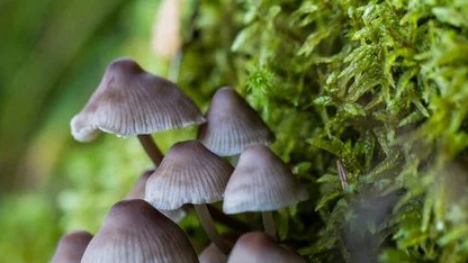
How far is the mushroom cluster from me, looking through this camera?
(A) 0.67 m (B) 0.15 m (C) 0.25 m (D) 0.41 m
(B) 0.15 m
Quick one: how much further out is the spot at pixel column 222, row 45 than the spot at pixel column 104, row 97?
(A) 0.34 m (B) 0.18 m (C) 0.05 m (D) 0.10 m
(C) 0.05 m
Tell me the distance from the viewpoint to the mushroom cap at column 134, row 105.
(A) 0.11 m (B) 0.16 m
(B) 0.16 m
Estimate, in the real 3D scene, the distance from the mushroom cap at column 134, row 105 to the mushroom cluster at column 167, row 202.
0.02 m
